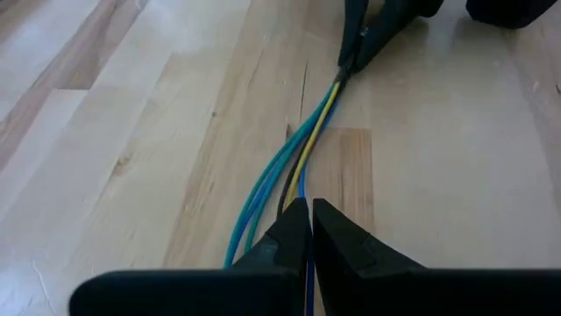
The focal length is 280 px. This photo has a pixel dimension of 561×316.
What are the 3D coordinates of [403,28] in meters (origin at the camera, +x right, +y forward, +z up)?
(0.088, 0.206, 0.097)

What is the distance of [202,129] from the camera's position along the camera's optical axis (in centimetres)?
17.3

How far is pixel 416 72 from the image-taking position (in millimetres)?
184

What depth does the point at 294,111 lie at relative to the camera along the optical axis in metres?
0.174

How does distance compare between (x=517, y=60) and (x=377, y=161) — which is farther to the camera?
(x=517, y=60)

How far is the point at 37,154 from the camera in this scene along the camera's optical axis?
0.176 meters

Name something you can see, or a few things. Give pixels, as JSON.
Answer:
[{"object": "blue wire", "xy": [257, 201]}]

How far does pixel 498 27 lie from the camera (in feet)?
0.656

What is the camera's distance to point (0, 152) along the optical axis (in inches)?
7.04

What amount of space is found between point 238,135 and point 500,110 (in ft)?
0.503

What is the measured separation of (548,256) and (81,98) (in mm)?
280

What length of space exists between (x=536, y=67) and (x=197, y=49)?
0.752ft

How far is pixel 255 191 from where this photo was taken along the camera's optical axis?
0.148 m

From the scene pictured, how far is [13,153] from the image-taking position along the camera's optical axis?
17.8 cm

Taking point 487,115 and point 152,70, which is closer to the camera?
point 487,115

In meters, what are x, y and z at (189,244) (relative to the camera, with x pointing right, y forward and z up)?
(-0.045, 0.137, -0.041)

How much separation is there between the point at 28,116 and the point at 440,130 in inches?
10.48

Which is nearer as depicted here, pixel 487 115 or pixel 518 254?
pixel 518 254
